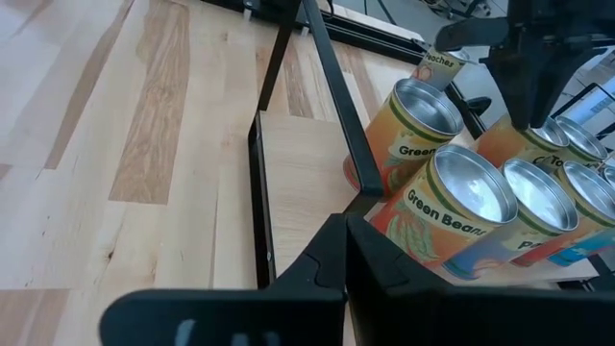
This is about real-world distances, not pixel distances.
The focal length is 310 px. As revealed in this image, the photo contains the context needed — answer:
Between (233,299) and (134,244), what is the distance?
0.25m

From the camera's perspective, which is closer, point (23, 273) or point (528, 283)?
point (23, 273)

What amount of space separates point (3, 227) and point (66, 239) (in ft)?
0.13

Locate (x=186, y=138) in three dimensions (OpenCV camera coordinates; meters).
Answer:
(-0.129, -0.038, 0.328)

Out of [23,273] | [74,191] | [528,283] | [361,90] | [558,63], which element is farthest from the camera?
[361,90]

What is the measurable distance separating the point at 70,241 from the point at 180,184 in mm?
94

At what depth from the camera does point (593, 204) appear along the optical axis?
0.27 metres

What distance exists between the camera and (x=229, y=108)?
0.38 metres

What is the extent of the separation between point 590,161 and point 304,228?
0.33m

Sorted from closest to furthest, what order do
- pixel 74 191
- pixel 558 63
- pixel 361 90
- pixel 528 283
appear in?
pixel 74 191, pixel 558 63, pixel 528 283, pixel 361 90

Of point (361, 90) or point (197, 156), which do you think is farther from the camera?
point (361, 90)

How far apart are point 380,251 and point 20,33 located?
1.483 ft

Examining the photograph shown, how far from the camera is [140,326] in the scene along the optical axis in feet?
0.11

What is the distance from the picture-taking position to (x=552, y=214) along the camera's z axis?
0.758ft

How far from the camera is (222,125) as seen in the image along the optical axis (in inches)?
14.16

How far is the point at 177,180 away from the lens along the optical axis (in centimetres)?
29.5

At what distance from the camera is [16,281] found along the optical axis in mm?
204

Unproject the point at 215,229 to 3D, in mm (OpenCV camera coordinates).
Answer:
(-83, 49, 278)

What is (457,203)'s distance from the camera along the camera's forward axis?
196 millimetres

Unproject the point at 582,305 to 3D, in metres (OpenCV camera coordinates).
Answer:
(0.029, 0.014, 0.033)

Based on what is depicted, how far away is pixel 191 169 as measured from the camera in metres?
0.31

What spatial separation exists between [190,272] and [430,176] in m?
0.20
